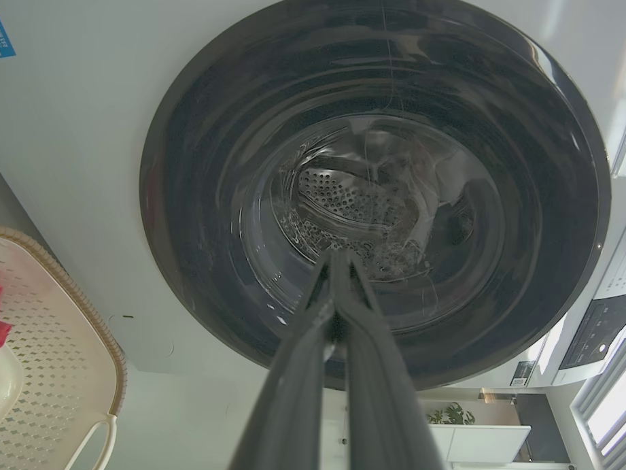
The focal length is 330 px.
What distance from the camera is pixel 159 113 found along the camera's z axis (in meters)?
0.337

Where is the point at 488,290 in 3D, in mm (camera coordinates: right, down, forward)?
(212, 67, 384)

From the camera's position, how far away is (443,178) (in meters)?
0.348

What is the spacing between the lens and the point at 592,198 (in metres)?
0.276

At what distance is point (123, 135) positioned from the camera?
37.2cm

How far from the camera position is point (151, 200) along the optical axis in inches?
14.63

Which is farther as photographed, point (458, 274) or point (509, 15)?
point (458, 274)

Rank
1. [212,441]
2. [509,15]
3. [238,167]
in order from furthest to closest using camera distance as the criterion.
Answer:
[212,441]
[238,167]
[509,15]

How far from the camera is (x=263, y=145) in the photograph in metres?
0.346

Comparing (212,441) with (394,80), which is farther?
(212,441)

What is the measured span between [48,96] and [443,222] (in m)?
0.459

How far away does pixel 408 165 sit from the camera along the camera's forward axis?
36.0 cm

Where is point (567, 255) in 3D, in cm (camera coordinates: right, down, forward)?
(26.1, 2.0, 31.8)

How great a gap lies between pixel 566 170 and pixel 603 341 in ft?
1.037

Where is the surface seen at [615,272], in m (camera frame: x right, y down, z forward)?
(0.364, 0.044, 0.366)

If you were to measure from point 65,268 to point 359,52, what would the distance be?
516 mm

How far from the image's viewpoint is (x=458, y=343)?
0.424 m

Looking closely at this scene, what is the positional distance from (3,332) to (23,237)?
14.9 centimetres

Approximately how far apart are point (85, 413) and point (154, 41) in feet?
1.542

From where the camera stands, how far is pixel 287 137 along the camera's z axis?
34.4cm

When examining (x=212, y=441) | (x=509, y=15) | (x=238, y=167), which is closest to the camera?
(x=509, y=15)

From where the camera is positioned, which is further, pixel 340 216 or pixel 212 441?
pixel 212 441

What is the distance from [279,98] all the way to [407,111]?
11.7cm
